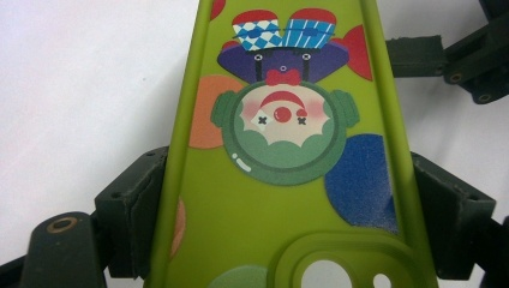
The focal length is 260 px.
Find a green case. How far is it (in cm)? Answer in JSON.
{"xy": [291, 205], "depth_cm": 6.7}
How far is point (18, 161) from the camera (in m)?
0.153
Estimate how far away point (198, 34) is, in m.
0.092
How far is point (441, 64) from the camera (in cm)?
12.9
